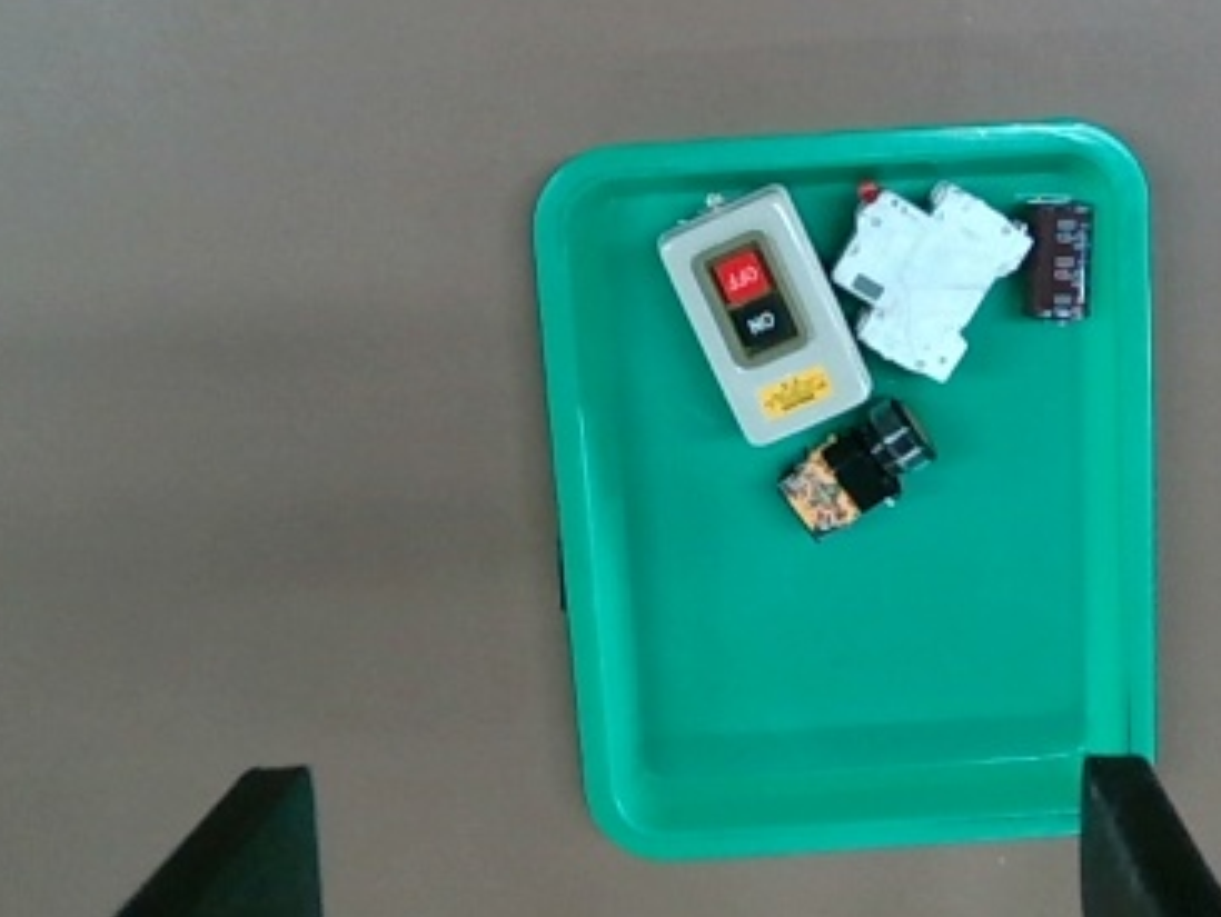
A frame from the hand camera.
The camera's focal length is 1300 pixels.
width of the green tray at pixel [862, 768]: 27 cm
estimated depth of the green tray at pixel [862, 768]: 62 cm
